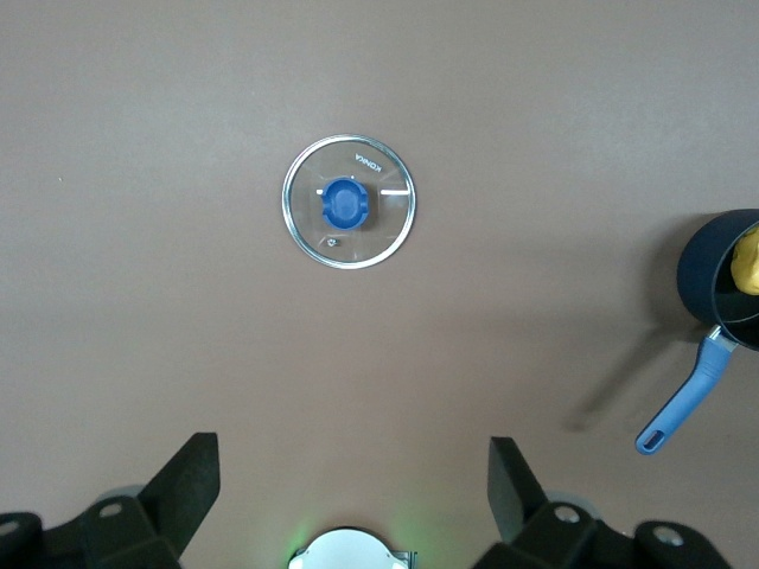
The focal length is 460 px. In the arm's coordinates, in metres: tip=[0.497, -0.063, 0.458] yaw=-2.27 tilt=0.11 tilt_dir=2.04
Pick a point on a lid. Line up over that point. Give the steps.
Lid: at (349, 198)
Spot straight below the gripper: (389, 271)
Error right in the image ~ -0.044 m
Error up in the image ~ 0.097 m
Image right, in the arm's axes = (cos(yaw), sin(yaw)) = (cos(-2.27), sin(-2.27)) = (-0.644, -0.765)
Image up, in the arm's axes = (-sin(yaw), cos(yaw)) = (0.765, -0.644)
Move = error right * image right + error up * image up = -0.044 * (-0.644, -0.765) + 0.097 * (0.765, -0.644) = (0.103, -0.029) m
Goal = tip + move = (0.497, -0.063) + (0.103, -0.029) = (0.600, -0.092) m
Length of the move = sqrt(0.103**2 + (-0.029)**2) = 0.107 m
Lined up before moving (within 0.02 m)? 0.107 >= 0.02, so no
